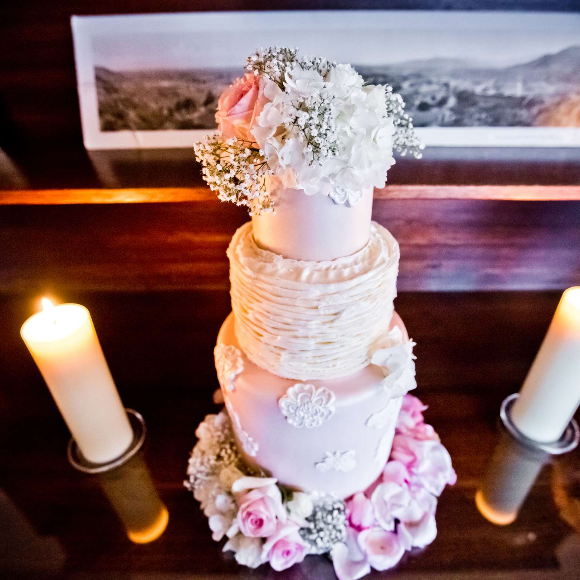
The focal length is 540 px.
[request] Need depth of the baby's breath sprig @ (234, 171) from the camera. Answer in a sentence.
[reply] Relative to the camera, the baby's breath sprig @ (234, 171) sits at a depth of 0.454 m.
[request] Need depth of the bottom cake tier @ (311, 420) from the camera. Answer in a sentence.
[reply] Relative to the camera, the bottom cake tier @ (311, 420) sits at a depth of 0.539 m.
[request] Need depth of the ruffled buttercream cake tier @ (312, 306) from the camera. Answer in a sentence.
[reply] Relative to the camera, the ruffled buttercream cake tier @ (312, 306) sits at a depth of 0.488 m.
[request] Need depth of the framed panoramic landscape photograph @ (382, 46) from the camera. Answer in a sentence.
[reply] Relative to the camera, the framed panoramic landscape photograph @ (382, 46) sits at a depth of 0.676 m.
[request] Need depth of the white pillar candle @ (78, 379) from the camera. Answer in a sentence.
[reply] Relative to the camera, the white pillar candle @ (78, 379) sits at a depth of 0.612 m.
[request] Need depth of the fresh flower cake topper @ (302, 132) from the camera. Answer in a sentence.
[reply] Relative to the camera, the fresh flower cake topper @ (302, 132) sits at a depth of 0.419 m.
